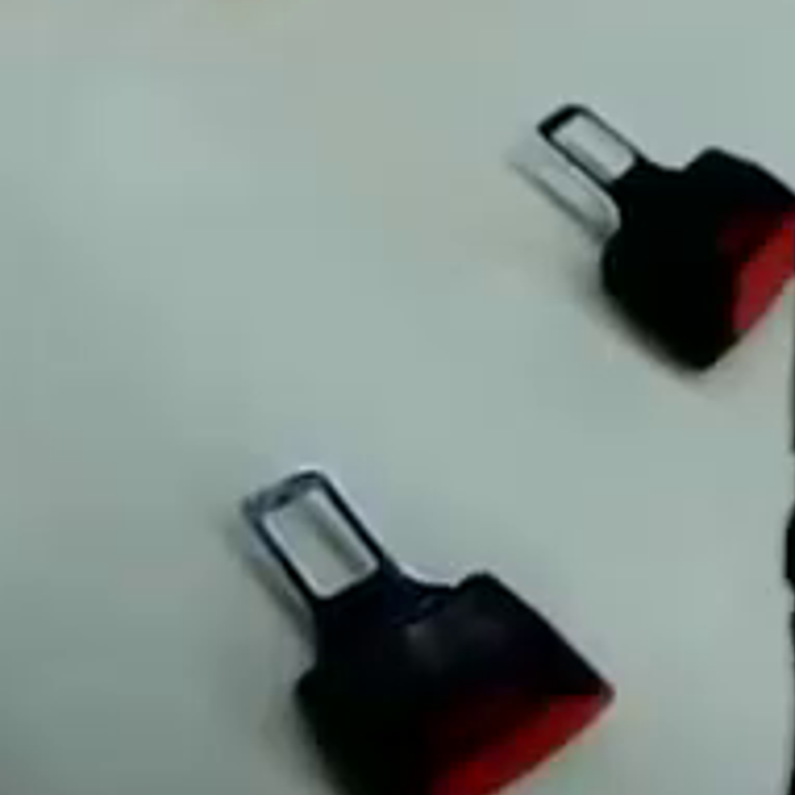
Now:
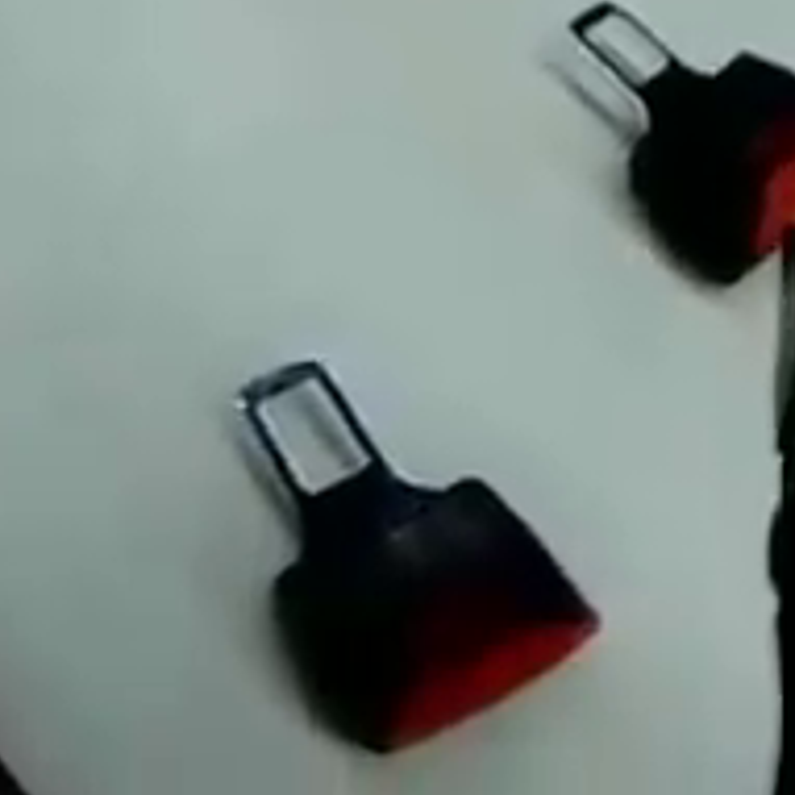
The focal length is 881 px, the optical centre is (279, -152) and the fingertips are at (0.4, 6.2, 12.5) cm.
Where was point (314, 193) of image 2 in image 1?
[294, 304]
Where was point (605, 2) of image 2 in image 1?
[572, 104]
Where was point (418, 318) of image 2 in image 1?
[408, 422]
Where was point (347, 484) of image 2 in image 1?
[358, 588]
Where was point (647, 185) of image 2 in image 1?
[620, 281]
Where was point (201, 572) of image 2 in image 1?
[217, 678]
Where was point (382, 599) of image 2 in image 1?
[402, 694]
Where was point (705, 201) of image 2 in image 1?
[681, 293]
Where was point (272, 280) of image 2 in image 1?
[252, 387]
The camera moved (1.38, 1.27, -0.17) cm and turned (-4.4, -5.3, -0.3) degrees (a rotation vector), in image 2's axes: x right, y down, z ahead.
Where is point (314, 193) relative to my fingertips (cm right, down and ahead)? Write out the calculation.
Match in image 1: (294, 304)
Lens distortion: large, but it has little effect on this depth
Without the rotation = (294, 304) rotated by (4.4, 5.3, 0.3) degrees = (372, 224)
Disparity in x = 372 - 314 = 58 px
Pixels from centre = 372 - 279 = 93 px
Depth = (focal length * move right - pixels from centre * move ahead) / disparity = (881 * 1.38 - 93 * (-0.17)) / 58 = (1215.78 - (-15.81)) / 58 = 1231.59 / 58 = 21.2 cm
Right of the camera: about 0.9 cm
Down from the camera: about 8.8 cm
From the fingertips = (right, down, depth) - fingertips = (0.9, 8.8, 21.2) - (0.4, 6.2, 12.5) = (0.5, 2.6, 8.7) cm
If I closed now, would that point be between the fingertips? no
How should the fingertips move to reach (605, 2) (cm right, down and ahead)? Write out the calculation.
Match in image 1: (572, 104)
Lens distortion: large, but it has little effect on this depth
Without the rotation = (572, 104) rotated by (4.4, 5.3, 0.3) degrees = (658, 42)
Disparity in x = 658 - 605 = 53 px
Pixels from centre = 658 - 279 = 379 px
Depth = (focal length * move right - pixels from centre * move ahead) / disparity = (881 * 1.38 - 379 * (-0.17)) / 53 = (1215.78 - (-64.43)) / 53 = 1280.21 / 53 = 24.2 cm
Right of the camera: about 9.5 cm
Down from the camera: about 4.5 cm
From the fingertips = (right, down, depth) - fingertips = (9.5, 4.5, 24.2) - (0.4, 6.2, 12.5) = (9.1, -1.7, 11.7) cm
If I closed now, would that point be between the fingertips? no
